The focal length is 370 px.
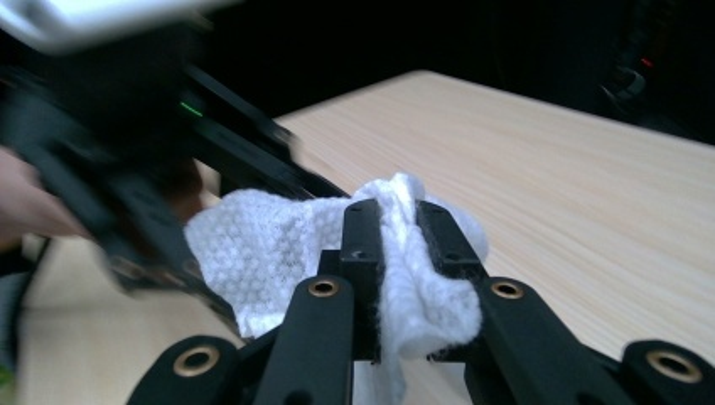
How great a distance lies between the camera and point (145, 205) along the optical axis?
0.13 metres

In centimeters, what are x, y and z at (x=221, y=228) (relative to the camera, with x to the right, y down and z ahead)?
(-4.1, 0.8, 11.2)

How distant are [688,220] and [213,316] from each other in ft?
1.24

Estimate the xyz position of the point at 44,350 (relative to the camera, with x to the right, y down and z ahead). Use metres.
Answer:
(-0.214, 0.101, 0.250)

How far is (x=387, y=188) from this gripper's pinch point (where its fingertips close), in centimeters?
1.3

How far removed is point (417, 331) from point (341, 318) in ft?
0.05

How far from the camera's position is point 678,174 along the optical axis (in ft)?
1.14

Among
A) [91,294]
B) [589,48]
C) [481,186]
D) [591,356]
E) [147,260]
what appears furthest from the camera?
[589,48]

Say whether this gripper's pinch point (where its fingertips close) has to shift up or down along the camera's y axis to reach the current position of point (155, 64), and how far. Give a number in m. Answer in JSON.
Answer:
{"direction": "up", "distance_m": 0.051}

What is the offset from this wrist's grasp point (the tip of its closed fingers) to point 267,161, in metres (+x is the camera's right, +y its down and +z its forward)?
(-0.047, -0.024, 0.045)

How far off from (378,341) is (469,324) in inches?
0.78

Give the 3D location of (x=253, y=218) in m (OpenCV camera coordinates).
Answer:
(-0.032, 0.005, 0.114)

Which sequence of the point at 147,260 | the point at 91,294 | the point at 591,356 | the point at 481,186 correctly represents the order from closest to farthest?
the point at 591,356
the point at 147,260
the point at 91,294
the point at 481,186

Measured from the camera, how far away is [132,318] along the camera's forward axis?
0.27 m

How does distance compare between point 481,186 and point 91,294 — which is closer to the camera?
point 91,294

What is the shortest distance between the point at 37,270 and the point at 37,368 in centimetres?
11.6

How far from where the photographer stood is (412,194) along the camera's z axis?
4.54 inches

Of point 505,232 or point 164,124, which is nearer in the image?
point 164,124

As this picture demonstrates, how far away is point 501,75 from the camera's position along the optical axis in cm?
159.1

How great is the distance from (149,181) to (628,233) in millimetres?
333

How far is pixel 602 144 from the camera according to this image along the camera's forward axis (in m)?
0.41

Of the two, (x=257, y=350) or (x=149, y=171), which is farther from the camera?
(x=149, y=171)

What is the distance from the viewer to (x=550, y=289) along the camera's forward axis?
0.25 meters

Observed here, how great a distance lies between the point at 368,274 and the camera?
75mm

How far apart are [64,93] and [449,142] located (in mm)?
386

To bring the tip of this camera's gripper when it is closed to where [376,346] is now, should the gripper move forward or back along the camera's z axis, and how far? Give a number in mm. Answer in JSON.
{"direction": "back", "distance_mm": 36}

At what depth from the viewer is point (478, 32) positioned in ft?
4.54
